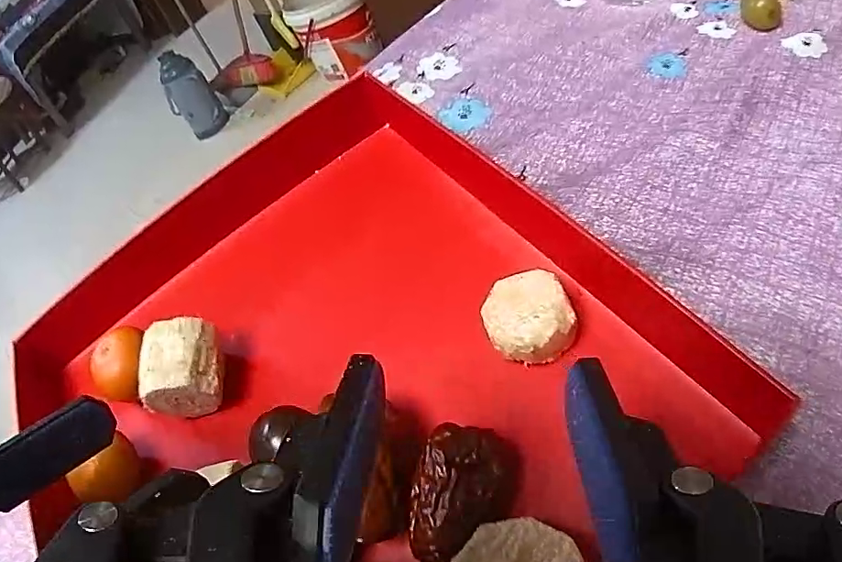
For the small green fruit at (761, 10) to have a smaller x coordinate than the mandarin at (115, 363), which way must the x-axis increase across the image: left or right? left
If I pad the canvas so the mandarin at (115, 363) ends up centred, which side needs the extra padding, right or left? left
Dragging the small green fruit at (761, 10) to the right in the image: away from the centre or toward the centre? away from the centre
